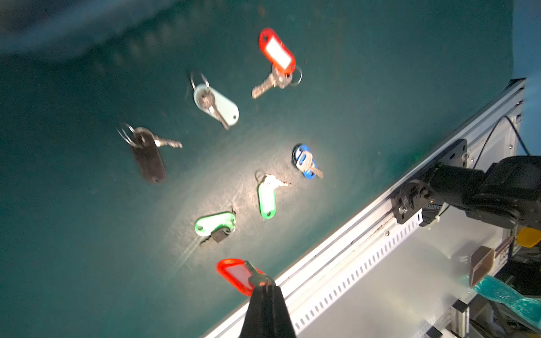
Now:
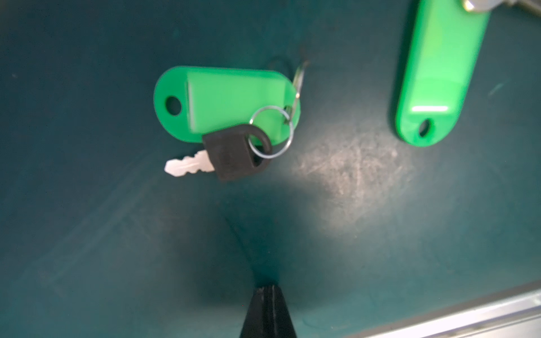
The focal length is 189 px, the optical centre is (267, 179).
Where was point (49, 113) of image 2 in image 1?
[165, 232]
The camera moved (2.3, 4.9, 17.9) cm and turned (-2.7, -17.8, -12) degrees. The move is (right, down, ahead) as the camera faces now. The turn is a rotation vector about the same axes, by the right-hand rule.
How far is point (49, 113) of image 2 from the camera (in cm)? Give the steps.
Same point in image 1: (165, 232)
Lens distortion: small
Corrected for the turn = (165, 232) rotated by (2.7, 17.8, 12) degrees = (225, 203)
Parallax in x = 225 - 49 = 176 px
Pixels from centre = 225 - 267 = -42 px
Depth = (focal length · move right - pixels from centre · move ahead) / parallax = (189 · 2.3 - (-42) · 17.9) / 176 = (434.7 - (-751.8)) / 176 = 1186.5 / 176 = 6.7 cm
